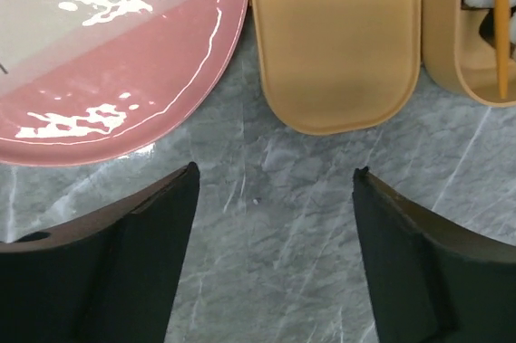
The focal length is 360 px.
Figure out whether the plate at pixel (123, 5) lies left or right of the hand.
Confirmed: left.

How far is it, along the gripper's heading, from the fingertips to the plate? (Unit: mm) No need to be exact.
Looks like 87 millimetres.

